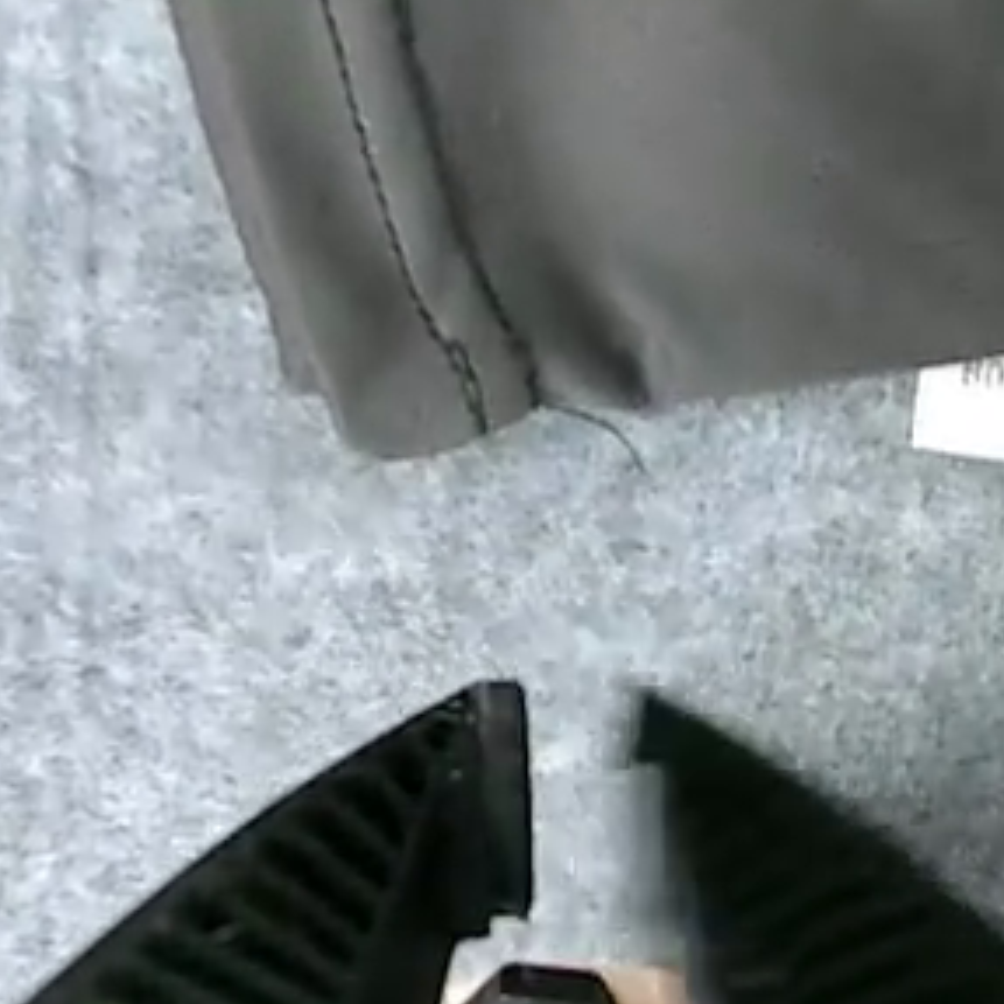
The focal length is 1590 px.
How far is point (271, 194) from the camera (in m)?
0.173
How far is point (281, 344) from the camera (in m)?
0.180
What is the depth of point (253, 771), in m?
0.206
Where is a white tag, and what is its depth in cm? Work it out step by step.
Position in the image: (1002, 404)
Endpoints: (979, 461), (995, 357)
Size in the image = √((995 − 979)² + (461 − 357)²) = 105 px
True size ≈ 1.2 cm
Distance from the camera = focal length × true size / size in the image = 1590 × 1.2 / 105 = 18.2 cm
